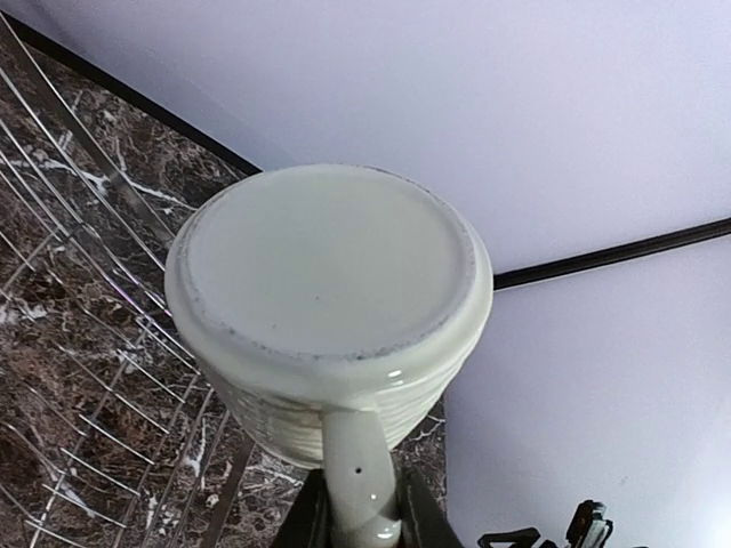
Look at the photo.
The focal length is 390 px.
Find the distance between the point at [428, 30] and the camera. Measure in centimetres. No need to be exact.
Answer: About 31 cm.
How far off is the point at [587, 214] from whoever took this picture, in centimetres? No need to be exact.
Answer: About 64 cm.
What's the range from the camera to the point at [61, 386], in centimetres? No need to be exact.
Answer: About 23 cm.
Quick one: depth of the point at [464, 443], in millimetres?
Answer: About 843 mm.
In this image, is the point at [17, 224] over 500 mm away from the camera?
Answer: No.
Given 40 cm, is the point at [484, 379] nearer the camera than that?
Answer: No.
